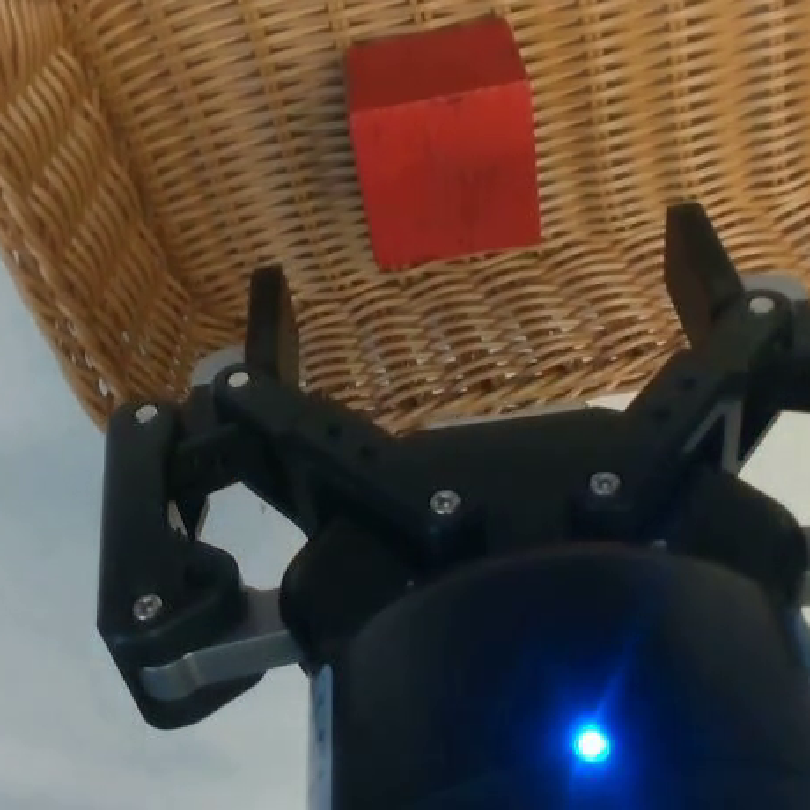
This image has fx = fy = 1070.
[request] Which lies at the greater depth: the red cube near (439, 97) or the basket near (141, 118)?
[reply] The basket.
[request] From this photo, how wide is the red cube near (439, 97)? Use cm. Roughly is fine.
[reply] Roughly 5 cm.
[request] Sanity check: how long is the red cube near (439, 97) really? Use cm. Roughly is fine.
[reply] Roughly 7 cm.
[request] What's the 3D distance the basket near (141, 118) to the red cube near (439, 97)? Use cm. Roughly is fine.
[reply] Roughly 11 cm.
